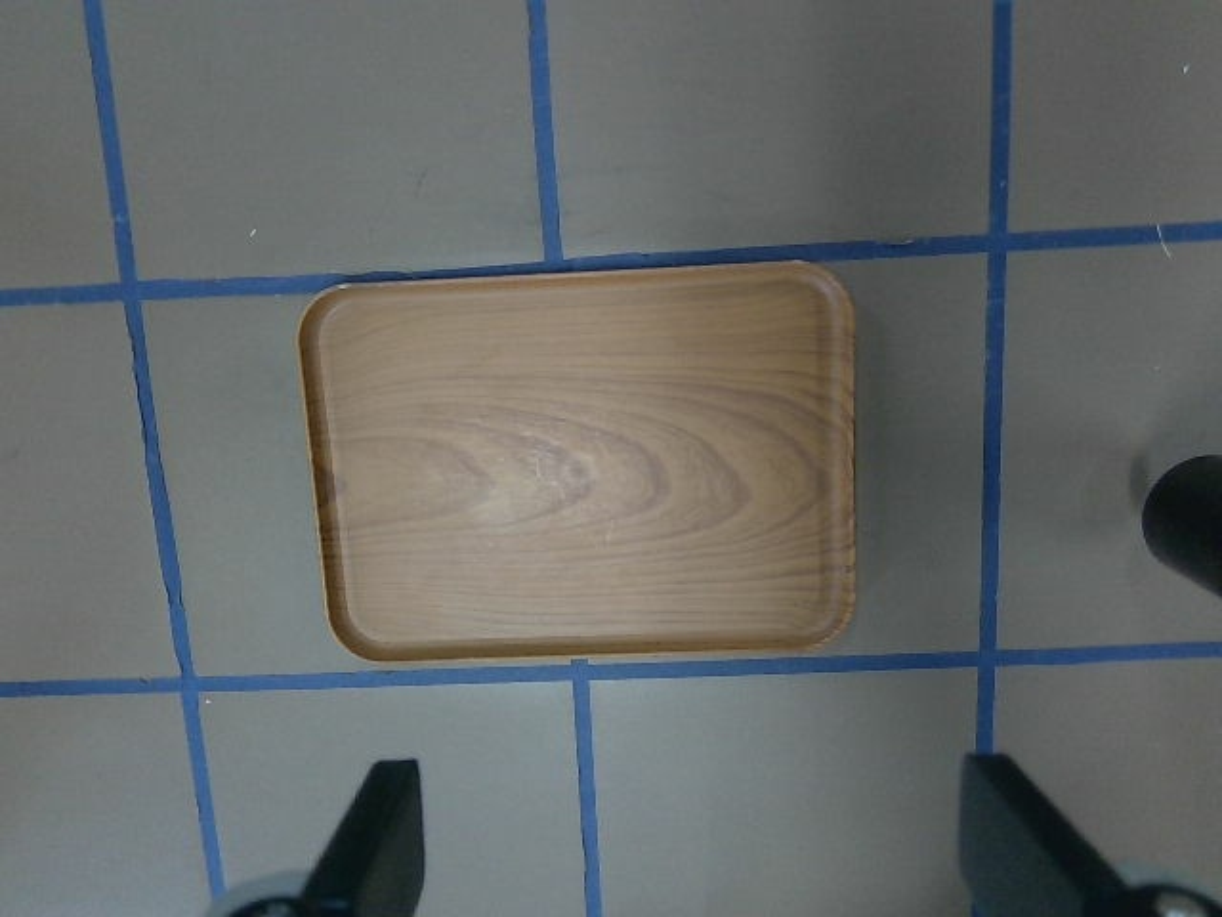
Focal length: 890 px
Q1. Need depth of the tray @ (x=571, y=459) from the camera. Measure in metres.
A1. 0.514 metres or so.

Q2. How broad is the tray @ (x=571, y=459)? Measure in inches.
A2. Close to 12.3 inches.

